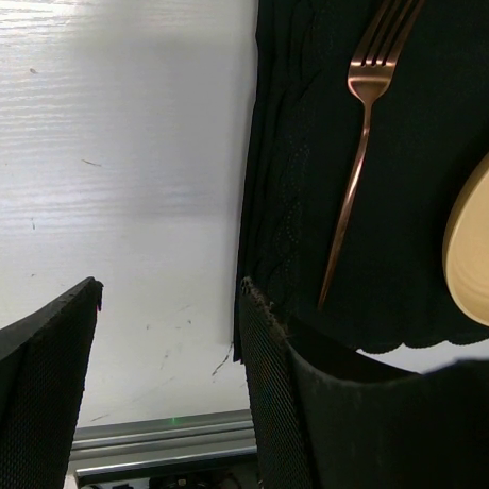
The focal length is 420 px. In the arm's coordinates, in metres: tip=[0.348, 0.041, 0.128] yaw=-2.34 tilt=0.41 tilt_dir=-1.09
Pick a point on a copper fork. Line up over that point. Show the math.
Copper fork: pixel (380, 47)
Spot straight below the gripper: (147, 173)
Gap right in the image ≈ 0.126 m
Gap up in the image ≈ 0.072 m
Image right, in the arm's axes = (cos(yaw), sin(yaw)) = (cos(-2.34), sin(-2.34)) = (-0.696, -0.718)
Image up, in the arm's axes = (-sin(yaw), cos(yaw)) = (0.718, -0.696)
Move = gap right × image right + gap up × image up = 0.126 × (-0.696, -0.718) + 0.072 × (0.718, -0.696) = (-0.036, -0.141) m
Target = tip + move = (0.348, 0.041) + (-0.036, -0.141) = (0.312, -0.100) m
Length of the move = √((-0.036)² + (-0.141)²) = 0.146 m
Lined up before moving (within 0.02 m)? 0.146 ≥ 0.02, so no
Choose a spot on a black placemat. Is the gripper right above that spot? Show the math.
Black placemat: pixel (453, 100)
Spot straight below the gripper: (147, 173)
Gap right in the image ≈ 0.182 m
Gap up in the image ≈ 0.042 m
Image right, in the arm's axes = (cos(yaw), sin(yaw)) = (cos(-2.34), sin(-2.34)) = (-0.696, -0.718)
Image up, in the arm's axes = (-sin(yaw), cos(yaw)) = (0.718, -0.696)
Move = gap right × image right + gap up × image up = 0.182 × (-0.696, -0.718) + 0.042 × (0.718, -0.696) = (-0.097, -0.160) m
Target = tip + move = (0.348, 0.041) + (-0.097, -0.160) = (0.251, -0.119) m
Length of the move = √((-0.097)² + (-0.160)²) = 0.187 m
Lined up (within 0.02 m)? 0.187 ≥ 0.02, so no
